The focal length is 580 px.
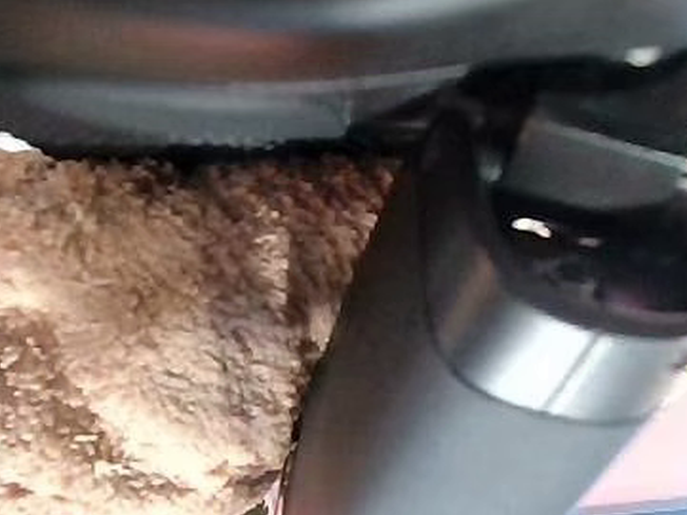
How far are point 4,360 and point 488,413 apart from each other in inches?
2.69

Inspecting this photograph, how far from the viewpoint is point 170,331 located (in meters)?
0.082

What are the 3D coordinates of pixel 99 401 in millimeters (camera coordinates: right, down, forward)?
(-36, 21, 80)

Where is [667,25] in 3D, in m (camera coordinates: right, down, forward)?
(0.031, -0.022, 0.063)

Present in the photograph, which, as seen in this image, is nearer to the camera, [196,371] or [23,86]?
[23,86]

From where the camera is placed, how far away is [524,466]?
0.072m

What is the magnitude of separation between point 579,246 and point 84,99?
56 mm

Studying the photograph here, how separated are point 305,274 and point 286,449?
2.8 cm

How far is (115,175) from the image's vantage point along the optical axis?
8.2 centimetres

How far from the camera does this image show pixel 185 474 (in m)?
0.083

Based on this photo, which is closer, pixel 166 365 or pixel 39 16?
pixel 39 16

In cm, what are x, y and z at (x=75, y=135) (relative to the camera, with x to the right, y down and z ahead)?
(-3.3, -1.5, 7.0)

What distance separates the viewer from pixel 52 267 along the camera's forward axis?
0.081 m

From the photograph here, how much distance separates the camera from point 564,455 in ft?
0.235

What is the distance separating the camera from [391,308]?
0.074 meters

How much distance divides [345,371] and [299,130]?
0.033 meters

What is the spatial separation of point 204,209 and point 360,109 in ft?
0.095

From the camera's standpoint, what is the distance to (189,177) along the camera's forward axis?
86mm

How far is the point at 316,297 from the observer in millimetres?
88

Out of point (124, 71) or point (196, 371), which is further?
point (196, 371)

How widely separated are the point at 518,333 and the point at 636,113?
26mm
